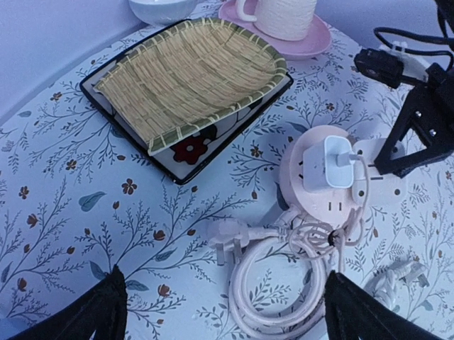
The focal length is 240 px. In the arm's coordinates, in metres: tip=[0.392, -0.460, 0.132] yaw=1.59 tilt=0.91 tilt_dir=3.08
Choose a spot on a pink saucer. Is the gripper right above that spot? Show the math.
Pink saucer: at (317, 42)
Spot straight below the gripper: (212, 283)
Offset right in the picture: about 0.172 m
Offset up in the picture: about 0.363 m
Picture right, in the arm's axes = (cos(yaw), sin(yaw)) = (cos(1.59), sin(1.59)) = (-0.019, 1.000)
Picture up, in the arm's axes = (-sin(yaw), cos(yaw)) = (-1.000, -0.019)
Move = offset right * picture right + offset up * picture up = 0.172 * (-0.019, 1.000) + 0.363 * (-1.000, -0.019) = (-0.366, 0.165) m
Target = tip + move = (0.392, -0.460) + (-0.366, 0.165) = (0.026, -0.295) m
Distance to move = sqrt((-0.366)^2 + 0.165^2) = 0.401 m
Lined up (within 0.02 m)? 0.401 >= 0.02, so no
